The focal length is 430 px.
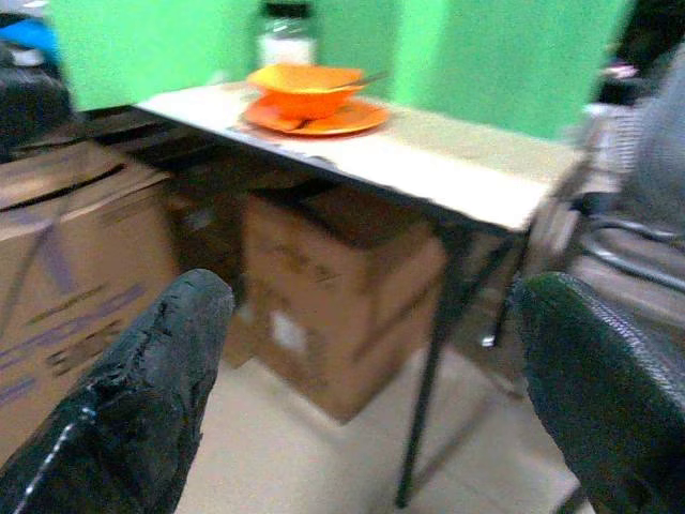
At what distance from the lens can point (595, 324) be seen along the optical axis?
0.249 feet

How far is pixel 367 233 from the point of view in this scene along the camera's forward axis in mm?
849

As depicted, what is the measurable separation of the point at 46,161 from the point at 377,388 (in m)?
0.943

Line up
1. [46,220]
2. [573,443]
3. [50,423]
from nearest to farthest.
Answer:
[50,423]
[573,443]
[46,220]

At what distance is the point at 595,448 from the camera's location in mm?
75

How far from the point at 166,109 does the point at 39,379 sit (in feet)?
1.987

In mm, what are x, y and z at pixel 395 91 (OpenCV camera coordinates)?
(106, -323, 875)

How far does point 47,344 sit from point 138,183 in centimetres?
37.2

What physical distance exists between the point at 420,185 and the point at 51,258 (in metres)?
0.707

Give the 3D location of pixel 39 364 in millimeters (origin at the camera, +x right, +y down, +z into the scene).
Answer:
(-612, 226, 875)

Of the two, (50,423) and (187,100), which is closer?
(50,423)

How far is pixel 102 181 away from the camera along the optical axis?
930mm

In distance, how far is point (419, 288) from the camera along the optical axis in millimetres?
1035

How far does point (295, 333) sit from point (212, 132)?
0.512 metres

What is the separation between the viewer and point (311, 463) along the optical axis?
3.087 feet

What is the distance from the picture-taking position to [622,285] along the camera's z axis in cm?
86.4

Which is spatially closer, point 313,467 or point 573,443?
point 573,443

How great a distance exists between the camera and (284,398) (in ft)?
3.578

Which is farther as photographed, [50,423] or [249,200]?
[249,200]

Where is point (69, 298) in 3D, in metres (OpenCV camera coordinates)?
(-0.552, 0.092, 0.875)

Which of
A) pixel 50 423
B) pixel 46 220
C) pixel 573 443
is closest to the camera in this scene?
pixel 50 423

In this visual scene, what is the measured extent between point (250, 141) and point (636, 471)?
0.648 metres

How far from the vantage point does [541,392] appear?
0.297 feet
